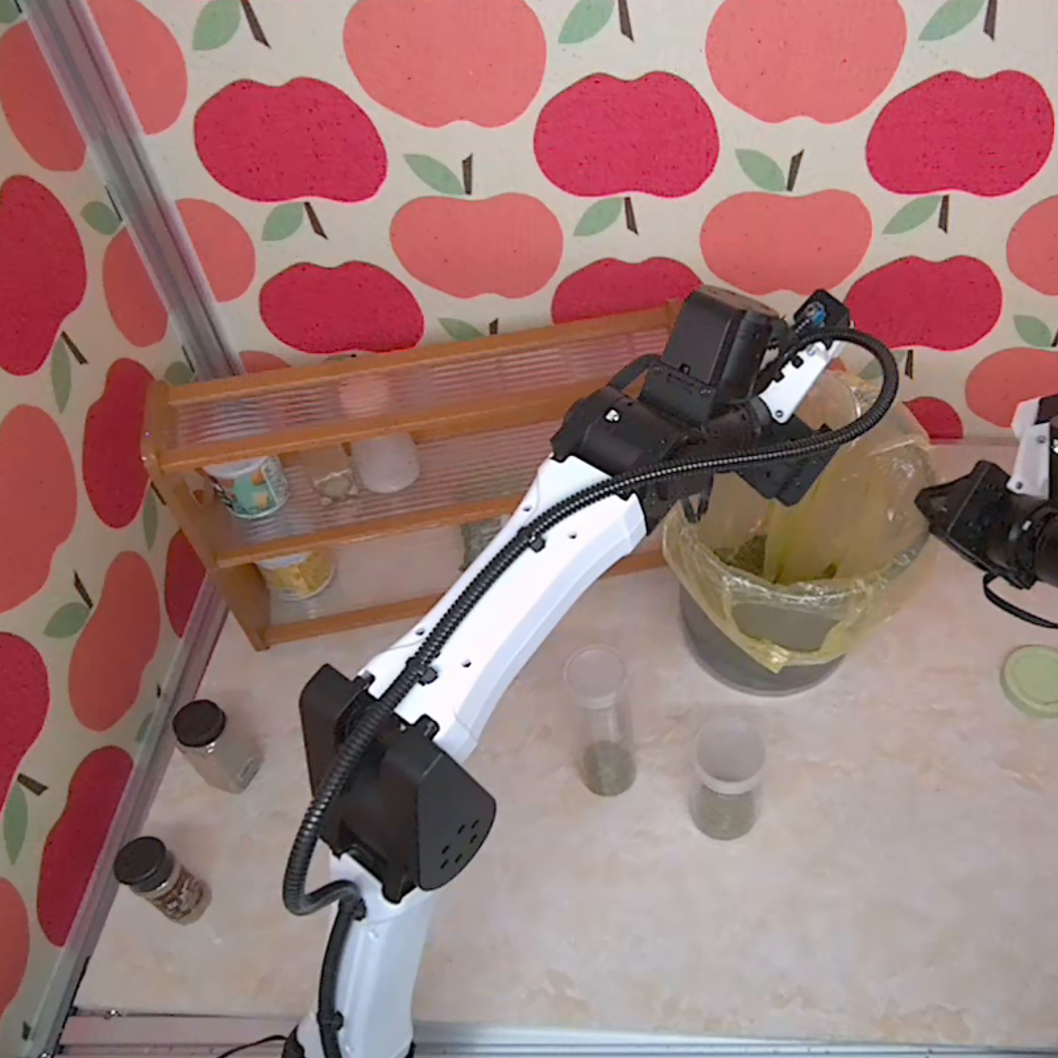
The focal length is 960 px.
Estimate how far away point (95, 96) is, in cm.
89.4
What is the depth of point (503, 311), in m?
1.125
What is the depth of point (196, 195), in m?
1.006
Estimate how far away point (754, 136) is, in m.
0.976
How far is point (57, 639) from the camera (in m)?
0.866
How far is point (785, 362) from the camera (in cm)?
68.7
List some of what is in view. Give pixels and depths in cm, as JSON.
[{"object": "short clear jar with beans", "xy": [734, 751], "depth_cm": 83.3}, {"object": "white bottle on shelf", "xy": [390, 463], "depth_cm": 96.8}, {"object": "yellow can on shelf", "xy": [303, 576], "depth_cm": 103.9}, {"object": "tall clear jar with beans", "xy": [610, 758], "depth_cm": 93.2}, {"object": "white printed cup on shelf", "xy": [250, 489], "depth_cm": 93.0}]
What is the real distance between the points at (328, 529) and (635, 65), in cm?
54.4
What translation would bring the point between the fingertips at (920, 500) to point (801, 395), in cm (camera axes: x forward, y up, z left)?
-12.2, 7.2, 11.9
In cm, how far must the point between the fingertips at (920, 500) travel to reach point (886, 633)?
26.7
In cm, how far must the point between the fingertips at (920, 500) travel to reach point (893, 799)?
30.6
